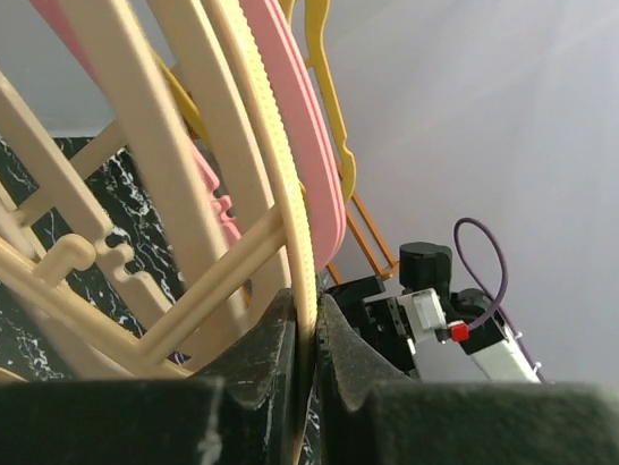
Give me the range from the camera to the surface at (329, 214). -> Approximately 25 cm.
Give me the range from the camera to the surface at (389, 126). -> Approximately 91 cm.
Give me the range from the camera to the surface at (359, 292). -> Approximately 56 cm.
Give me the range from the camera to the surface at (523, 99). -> Approximately 79 cm.
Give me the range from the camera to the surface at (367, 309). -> Approximately 57 cm.
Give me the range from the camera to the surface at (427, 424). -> Approximately 3 cm.
